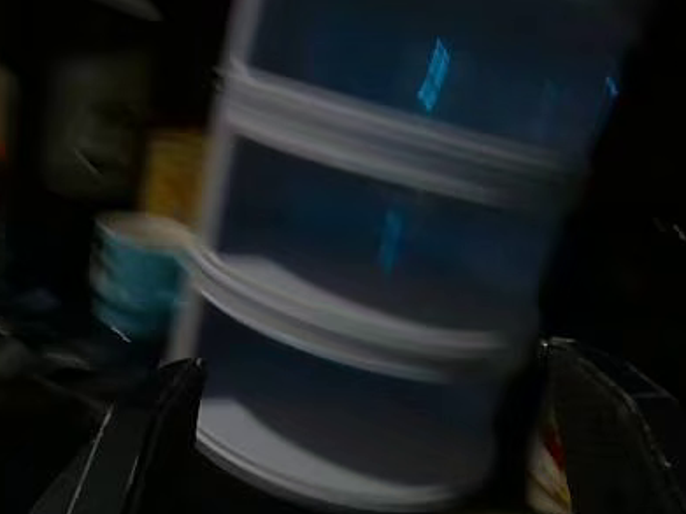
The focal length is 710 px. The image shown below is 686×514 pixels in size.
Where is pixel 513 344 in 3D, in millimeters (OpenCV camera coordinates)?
(102, 52, 429)

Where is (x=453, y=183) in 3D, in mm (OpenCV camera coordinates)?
(58, -39, 378)

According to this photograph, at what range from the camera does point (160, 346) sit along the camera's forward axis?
57.3cm

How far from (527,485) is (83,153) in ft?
1.45

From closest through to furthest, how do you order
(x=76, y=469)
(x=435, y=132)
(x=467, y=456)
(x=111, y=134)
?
(x=76, y=469), (x=435, y=132), (x=467, y=456), (x=111, y=134)

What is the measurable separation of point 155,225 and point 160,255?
0.07 meters

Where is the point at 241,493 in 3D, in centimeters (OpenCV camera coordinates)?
(-5.9, 13.7, 40.9)

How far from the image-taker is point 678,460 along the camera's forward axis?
0.08 m

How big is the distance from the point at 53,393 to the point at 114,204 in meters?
0.23

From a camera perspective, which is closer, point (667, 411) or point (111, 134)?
point (667, 411)

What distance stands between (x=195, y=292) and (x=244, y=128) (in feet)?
0.36

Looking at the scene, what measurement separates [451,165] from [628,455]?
302 mm

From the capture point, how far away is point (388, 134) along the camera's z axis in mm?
376

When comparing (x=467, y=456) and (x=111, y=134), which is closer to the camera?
(x=467, y=456)

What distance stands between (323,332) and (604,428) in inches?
12.18

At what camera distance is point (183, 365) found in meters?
0.10

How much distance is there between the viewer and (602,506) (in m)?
0.09

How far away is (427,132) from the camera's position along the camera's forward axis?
1.229 feet

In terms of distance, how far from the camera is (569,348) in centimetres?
10.5

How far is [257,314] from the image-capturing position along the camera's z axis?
40.6cm

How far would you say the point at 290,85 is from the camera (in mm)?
402

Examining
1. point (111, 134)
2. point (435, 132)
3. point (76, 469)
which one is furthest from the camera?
point (111, 134)
